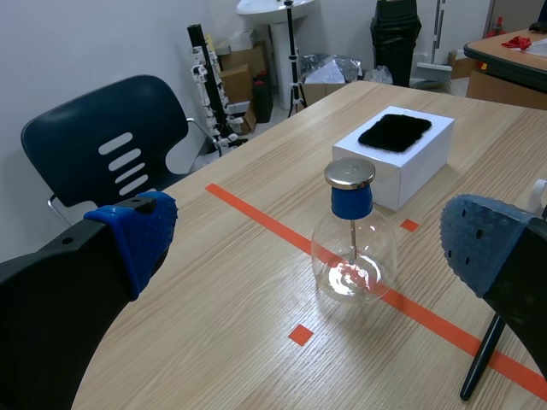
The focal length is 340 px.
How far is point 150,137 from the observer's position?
102.3cm

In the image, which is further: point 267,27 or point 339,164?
point 267,27

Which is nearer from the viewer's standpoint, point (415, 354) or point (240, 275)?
point (415, 354)

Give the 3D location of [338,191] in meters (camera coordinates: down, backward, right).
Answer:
(-0.018, -0.309, 0.057)

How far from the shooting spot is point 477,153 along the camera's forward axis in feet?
1.833

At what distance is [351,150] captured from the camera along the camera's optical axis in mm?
478

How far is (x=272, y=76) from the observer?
261.5cm

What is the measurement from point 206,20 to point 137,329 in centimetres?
238.1

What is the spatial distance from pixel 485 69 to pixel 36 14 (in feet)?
5.119

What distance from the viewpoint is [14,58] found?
1.188m

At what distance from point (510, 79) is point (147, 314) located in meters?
1.007

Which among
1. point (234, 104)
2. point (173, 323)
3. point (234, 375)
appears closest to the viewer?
point (234, 375)

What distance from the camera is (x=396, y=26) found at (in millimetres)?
2193

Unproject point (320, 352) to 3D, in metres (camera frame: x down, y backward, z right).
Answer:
(0.143, -0.339, 0.044)

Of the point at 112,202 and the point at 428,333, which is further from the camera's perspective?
the point at 112,202

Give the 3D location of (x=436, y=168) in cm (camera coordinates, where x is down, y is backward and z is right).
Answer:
(-6.7, -52.6, 25.2)

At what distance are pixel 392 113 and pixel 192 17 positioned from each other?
2.040 m

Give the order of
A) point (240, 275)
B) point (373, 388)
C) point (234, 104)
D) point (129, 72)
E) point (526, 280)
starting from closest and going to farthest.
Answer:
point (526, 280), point (373, 388), point (240, 275), point (129, 72), point (234, 104)

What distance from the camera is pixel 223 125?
2069 millimetres

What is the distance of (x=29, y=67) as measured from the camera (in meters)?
1.234

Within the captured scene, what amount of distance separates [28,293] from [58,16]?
1.693m

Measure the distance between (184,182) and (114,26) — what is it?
1367 millimetres

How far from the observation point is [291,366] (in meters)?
0.331
